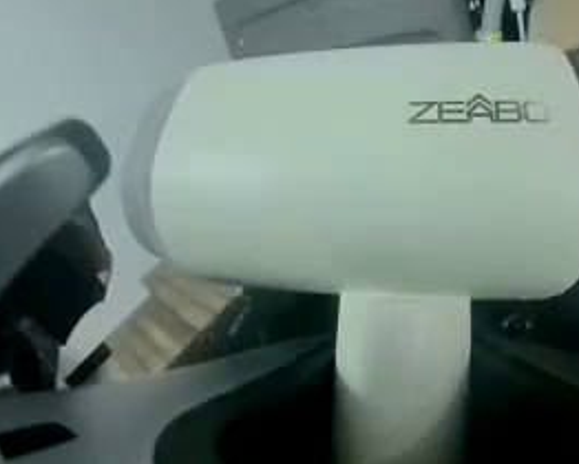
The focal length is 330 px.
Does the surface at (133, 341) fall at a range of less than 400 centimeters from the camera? yes
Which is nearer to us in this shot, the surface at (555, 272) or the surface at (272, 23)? surface at (555, 272)
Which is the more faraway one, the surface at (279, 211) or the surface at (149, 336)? surface at (149, 336)
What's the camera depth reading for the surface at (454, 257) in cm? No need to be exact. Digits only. 7
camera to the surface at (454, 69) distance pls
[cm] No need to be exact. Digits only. 7
